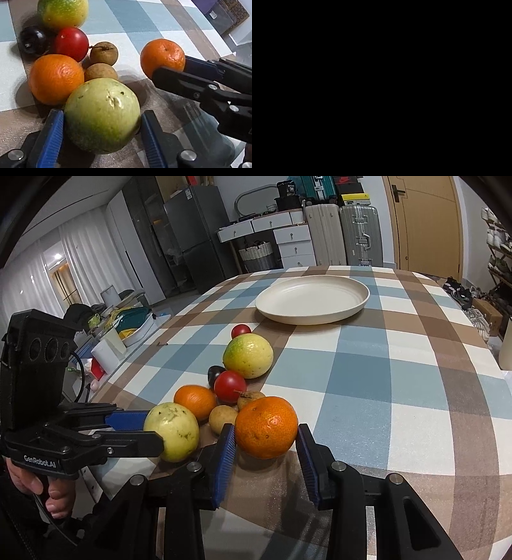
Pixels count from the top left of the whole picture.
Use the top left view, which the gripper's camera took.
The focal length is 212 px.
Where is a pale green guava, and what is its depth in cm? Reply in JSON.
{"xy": [102, 115], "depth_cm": 10.8}
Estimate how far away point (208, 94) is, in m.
0.139
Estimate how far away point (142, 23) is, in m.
0.285
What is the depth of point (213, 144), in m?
0.205
